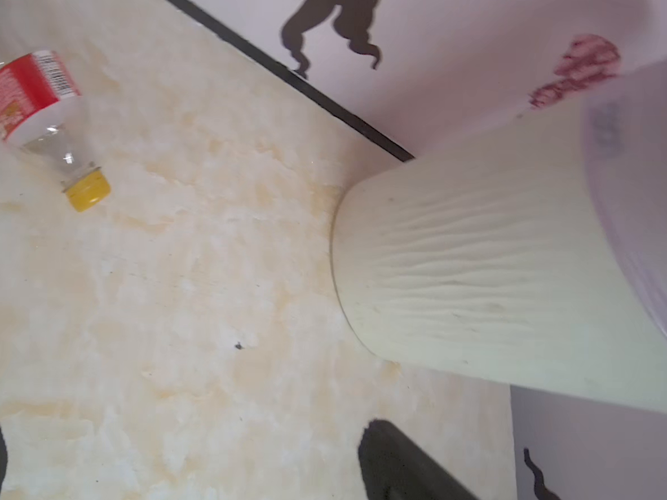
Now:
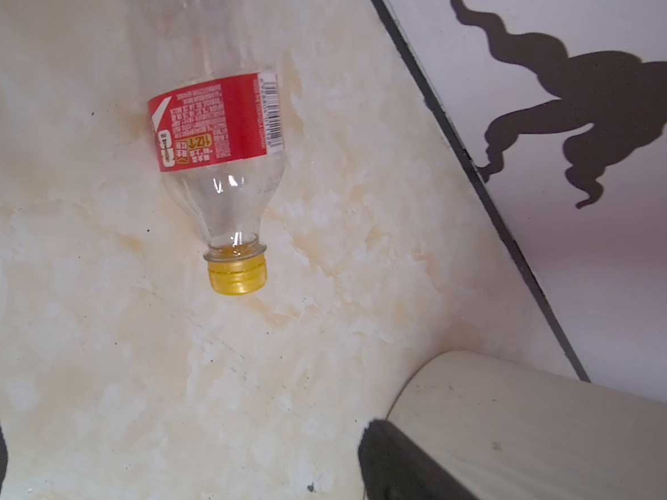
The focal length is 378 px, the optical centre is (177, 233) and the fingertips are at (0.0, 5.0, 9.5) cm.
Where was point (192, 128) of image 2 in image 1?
[3, 103]
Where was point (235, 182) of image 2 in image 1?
[49, 128]
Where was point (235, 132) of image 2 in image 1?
[31, 94]
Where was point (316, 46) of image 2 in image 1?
[108, 28]
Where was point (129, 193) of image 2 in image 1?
out of view
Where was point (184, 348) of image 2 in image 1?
[84, 269]
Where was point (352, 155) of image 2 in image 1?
[171, 93]
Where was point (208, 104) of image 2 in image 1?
[6, 83]
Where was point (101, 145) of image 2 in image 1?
out of view
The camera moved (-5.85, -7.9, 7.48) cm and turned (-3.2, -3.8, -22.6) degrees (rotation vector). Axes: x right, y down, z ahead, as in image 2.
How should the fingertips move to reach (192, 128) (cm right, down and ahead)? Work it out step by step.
Same point in image 1: (3, 103)
Lens distortion: small
Corrected for the turn = (3, 103) rotated by (3.2, 3.8, 22.6) degrees = (95, 30)
Disparity in y = 30 - 128 = -98 px
Pixels from centre = 30 - 233 = -203 px
Depth = (focal length * move down - pixels from centre * move ahead) / disparity = (378 * (-7.9) - (-203) * 7.48) / (-98) = (-2986.2 - (-1518.44)) / (-98) = -1467.76 / (-98) = 15.0 cm
Right of the camera ~ 0.6 cm
Down from the camera ~ -3.9 cm
From the fingertips = (right, down, depth) - fingertips = (0.6, -3.9, 15.0) - (0.0, 5.0, 9.5) = (0.6, -8.9, 5.5) cm
Between the fingers? no
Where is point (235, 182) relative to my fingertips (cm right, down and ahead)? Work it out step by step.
Same point in image 1: (49, 128)
Lens distortion: small
Corrected for the turn = (49, 128) rotated by (3.2, 3.8, 22.6) degrees = (128, 71)
Disparity in y = 71 - 182 = -111 px
Pixels from centre = 71 - 233 = -162 px
Depth = (focal length * move down - pixels from centre * move ahead) / disparity = (378 * (-7.9) - (-162) * 7.48) / (-111) = (-2986.2 - (-1211.76)) / (-111) = -1774.44 / (-111) = 16.0 cm
Right of the camera ~ 2.4 cm
Down from the camera ~ -2.0 cm
From the fingertips = (right, down, depth) - fingertips = (2.4, -2.0, 16.0) - (0.0, 5.0, 9.5) = (2.4, -7.0, 6.5) cm
Between the fingers? no
